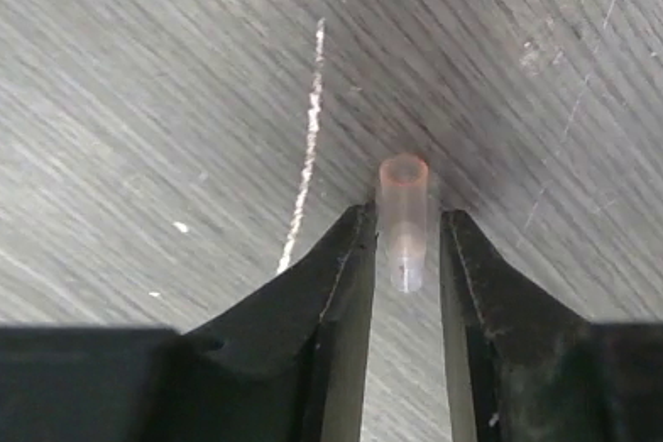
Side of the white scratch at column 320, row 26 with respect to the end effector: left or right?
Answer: left
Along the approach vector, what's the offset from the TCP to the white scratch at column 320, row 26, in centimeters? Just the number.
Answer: 1.7
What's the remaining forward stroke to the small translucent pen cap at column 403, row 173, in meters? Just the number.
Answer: 0.006
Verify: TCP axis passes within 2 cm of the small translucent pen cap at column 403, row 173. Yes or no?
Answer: yes
